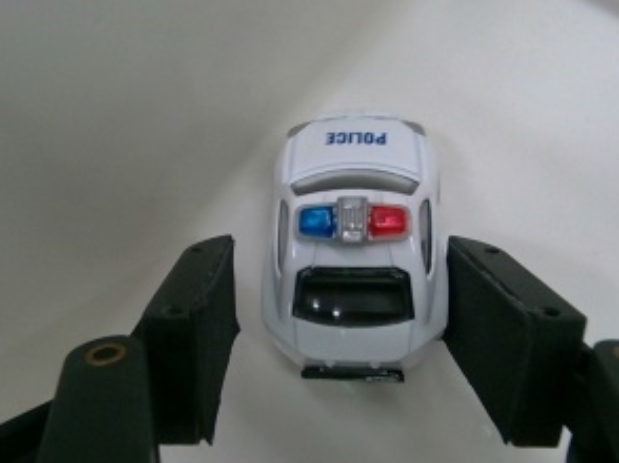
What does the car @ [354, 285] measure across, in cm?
roughly 3.6 centimeters

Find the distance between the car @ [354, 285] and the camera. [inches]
roughly 3.5 inches

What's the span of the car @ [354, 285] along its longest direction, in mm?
roughly 57 millimeters

